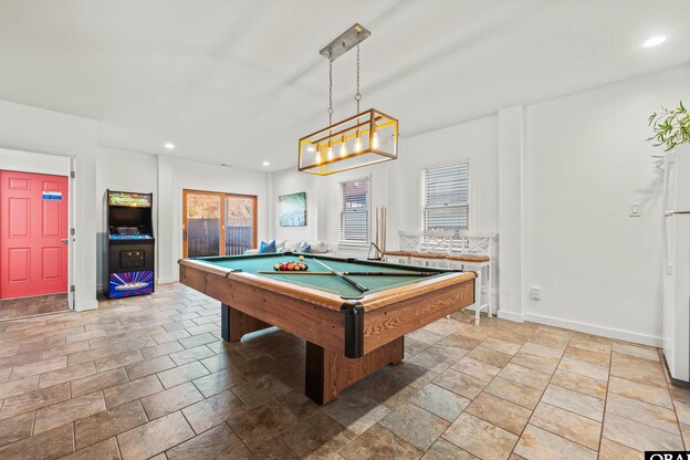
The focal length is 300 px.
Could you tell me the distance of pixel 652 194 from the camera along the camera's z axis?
297 cm

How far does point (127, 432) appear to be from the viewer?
66.4 inches

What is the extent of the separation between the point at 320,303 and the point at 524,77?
3.18m

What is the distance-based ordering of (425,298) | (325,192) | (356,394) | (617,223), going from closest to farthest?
(425,298)
(356,394)
(617,223)
(325,192)

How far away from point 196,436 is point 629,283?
13.5 ft

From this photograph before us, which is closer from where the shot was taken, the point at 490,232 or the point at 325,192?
the point at 490,232

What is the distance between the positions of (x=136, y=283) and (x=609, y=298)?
6.64 metres

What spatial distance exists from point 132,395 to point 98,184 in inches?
201

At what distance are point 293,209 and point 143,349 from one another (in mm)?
4920

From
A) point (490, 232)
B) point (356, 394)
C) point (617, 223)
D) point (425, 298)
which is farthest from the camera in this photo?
point (490, 232)

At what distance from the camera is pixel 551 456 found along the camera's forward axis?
1.53 metres

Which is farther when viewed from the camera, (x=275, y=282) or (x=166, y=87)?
(x=166, y=87)

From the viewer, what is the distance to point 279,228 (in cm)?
790

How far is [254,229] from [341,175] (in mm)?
3125

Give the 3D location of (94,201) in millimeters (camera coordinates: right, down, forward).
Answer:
(-3562, -400, 4241)

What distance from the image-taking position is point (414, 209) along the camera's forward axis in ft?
16.1

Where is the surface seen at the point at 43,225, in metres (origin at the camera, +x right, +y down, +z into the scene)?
(-5.02, -0.08, 4.96)

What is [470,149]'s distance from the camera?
426 centimetres

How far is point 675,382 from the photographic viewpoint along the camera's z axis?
7.39ft

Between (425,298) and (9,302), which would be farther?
(9,302)

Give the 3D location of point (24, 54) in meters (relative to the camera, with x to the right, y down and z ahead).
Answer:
(-2.88, -1.58, 2.69)

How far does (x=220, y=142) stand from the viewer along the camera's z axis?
532cm

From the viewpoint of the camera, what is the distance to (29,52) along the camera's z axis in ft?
8.72
